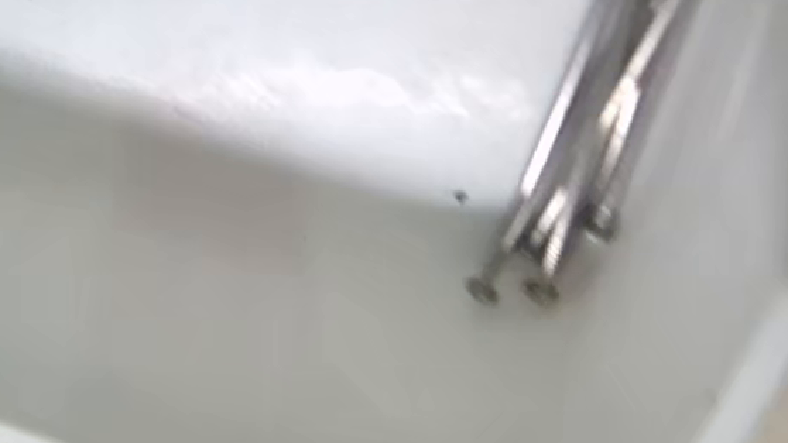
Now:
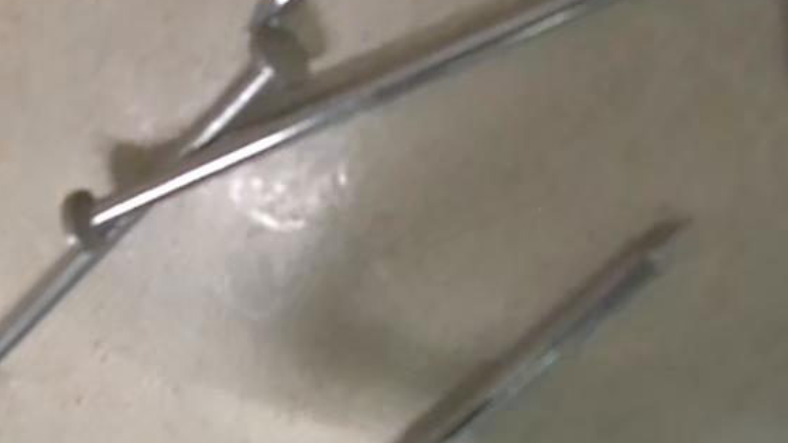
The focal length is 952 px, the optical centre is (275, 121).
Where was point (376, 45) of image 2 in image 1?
out of view
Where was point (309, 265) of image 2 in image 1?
out of view
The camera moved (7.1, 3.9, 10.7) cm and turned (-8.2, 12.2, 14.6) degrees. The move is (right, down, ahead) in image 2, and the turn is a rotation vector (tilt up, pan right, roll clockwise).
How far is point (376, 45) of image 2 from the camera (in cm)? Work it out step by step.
In image 1: out of view, so can't triangulate
Depth ~ 9.6 cm
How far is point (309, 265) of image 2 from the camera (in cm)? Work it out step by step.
In image 1: out of view, so can't triangulate
Depth ~ 10.8 cm
